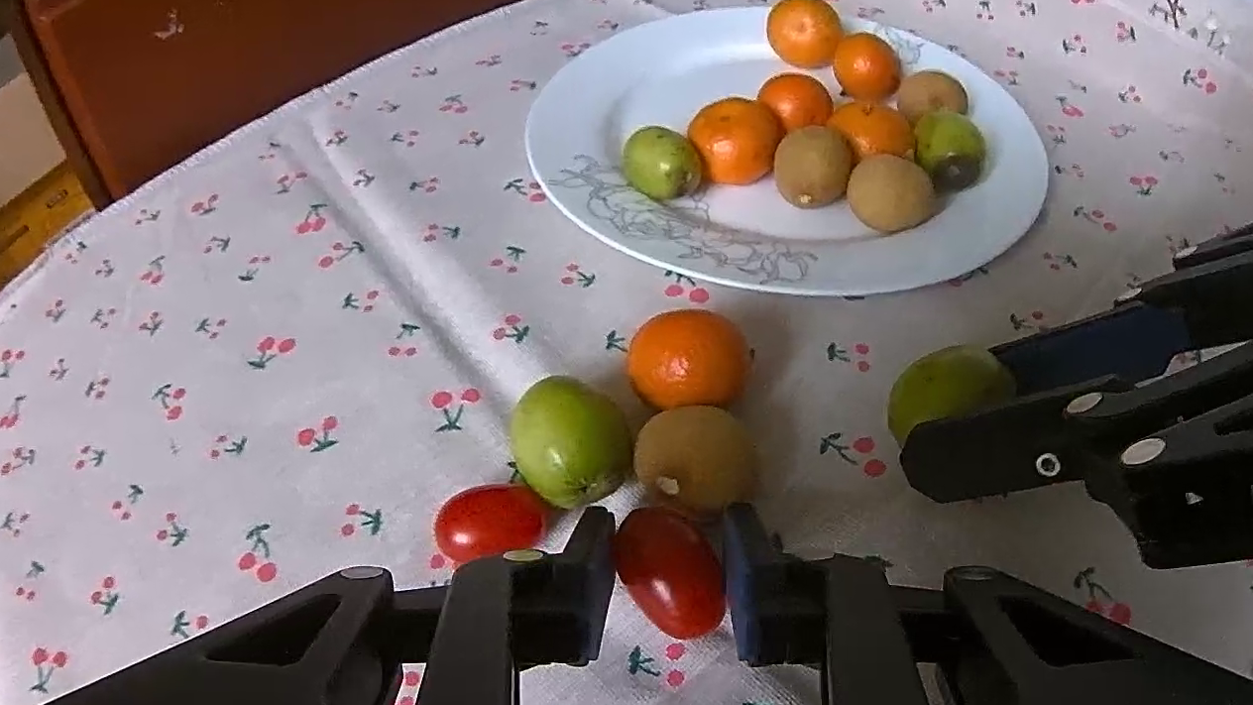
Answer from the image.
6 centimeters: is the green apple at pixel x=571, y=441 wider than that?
No.
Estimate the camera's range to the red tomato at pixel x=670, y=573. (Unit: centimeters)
That's 14.4 centimeters.
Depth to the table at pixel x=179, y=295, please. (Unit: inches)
I'd say 9.6 inches.
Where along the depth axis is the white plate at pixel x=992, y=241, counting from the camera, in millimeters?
Maybe 230 millimeters.
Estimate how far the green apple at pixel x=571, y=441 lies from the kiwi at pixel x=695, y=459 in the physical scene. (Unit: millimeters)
About 29 millimeters apart.
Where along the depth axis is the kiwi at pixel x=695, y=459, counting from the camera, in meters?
0.169 meters, roughly.
